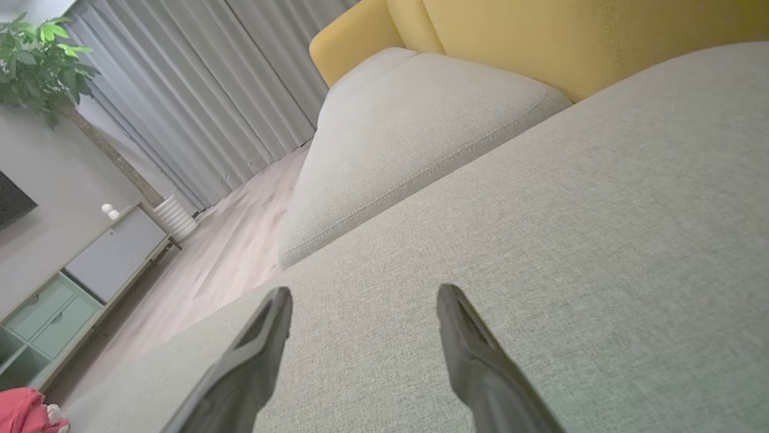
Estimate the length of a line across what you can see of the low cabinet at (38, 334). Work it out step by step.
Physical size ~ 38.1 cm
Opposite edges: (15, 307), (64, 363)
Apparent size = sqrt((64 - 15)**2 + (363 - 307)**2) = 74 px
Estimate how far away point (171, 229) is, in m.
3.225
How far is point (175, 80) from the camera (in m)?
3.470
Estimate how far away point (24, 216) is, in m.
2.381
